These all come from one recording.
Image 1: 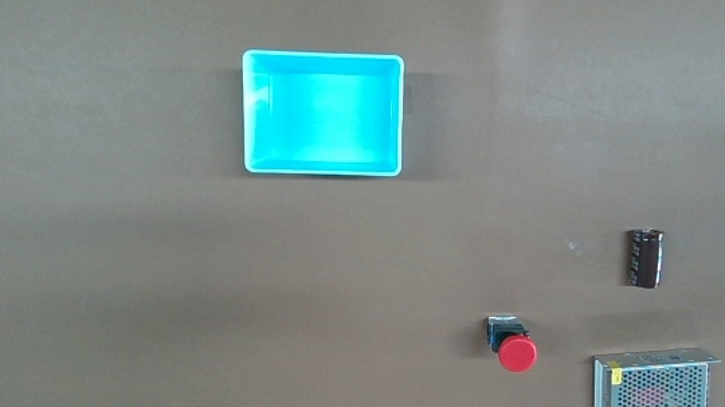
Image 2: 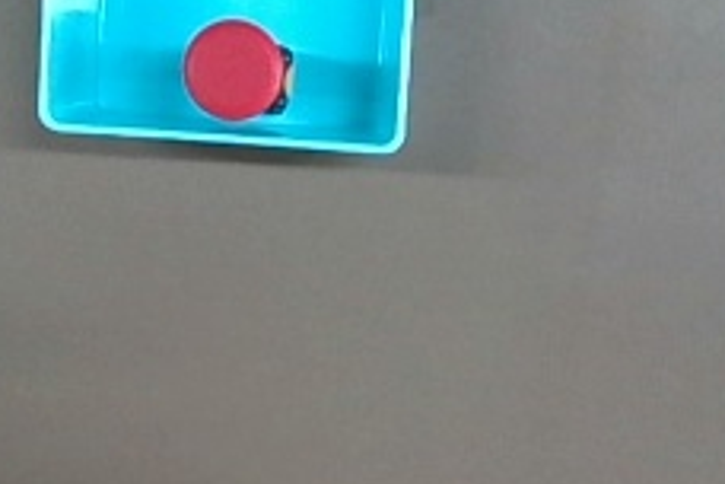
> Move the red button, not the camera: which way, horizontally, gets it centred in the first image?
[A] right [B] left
[B]
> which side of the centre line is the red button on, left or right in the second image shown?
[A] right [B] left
[B]
